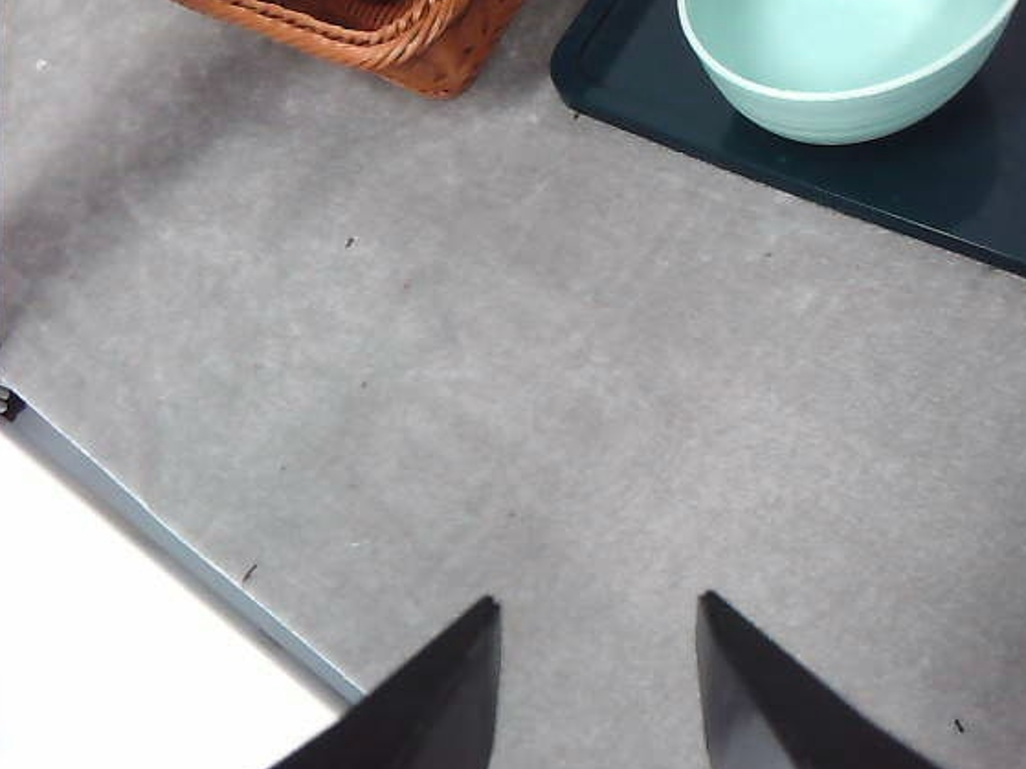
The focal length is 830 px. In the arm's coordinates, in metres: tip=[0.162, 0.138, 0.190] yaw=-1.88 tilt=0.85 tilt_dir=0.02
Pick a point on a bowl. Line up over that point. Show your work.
Bowl: at (823, 63)
Spot straight below the gripper: (771, 717)
Offset right in the picture ~ 0.044 m
Offset up in the picture ~ 0.253 m
Picture right, in the arm's axes = (cos(yaw), sin(yaw)) = (cos(-1.88), sin(-1.88)) = (-0.304, -0.953)
Picture up, in the arm's axes = (-sin(yaw), cos(yaw)) = (0.953, -0.304)
Move = offset right * picture right + offset up * picture up = 0.044 * (-0.304, -0.953) + 0.253 * (0.953, -0.304) = (0.228, -0.119) m
Goal = tip + move = (0.162, 0.138) + (0.228, -0.119) = (0.390, 0.019) m
Distance to move = sqrt(0.228**2 + (-0.119)**2) = 0.257 m
Lined up to begin with (within 0.02 m)? 0.257 >= 0.02, so no
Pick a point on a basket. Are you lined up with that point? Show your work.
Basket: at (426, 39)
Spot straight below the gripper: (771, 717)
Offset right in the picture ~ -0.110 m
Offset up in the picture ~ 0.261 m
Picture right, in the arm's axes = (cos(yaw), sin(yaw)) = (cos(-1.88), sin(-1.88)) = (-0.304, -0.953)
Picture up, in the arm's axes = (-sin(yaw), cos(yaw)) = (0.953, -0.304)
Move = offset right * picture right + offset up * picture up = -0.110 * (-0.304, -0.953) + 0.261 * (0.953, -0.304) = (0.282, 0.025) m
Goal = tip + move = (0.162, 0.138) + (0.282, 0.025) = (0.444, 0.163) m
Distance to move = sqrt(0.282**2 + 0.025**2) = 0.283 m
Lined up (within 0.02 m)? 0.283 >= 0.02, so no
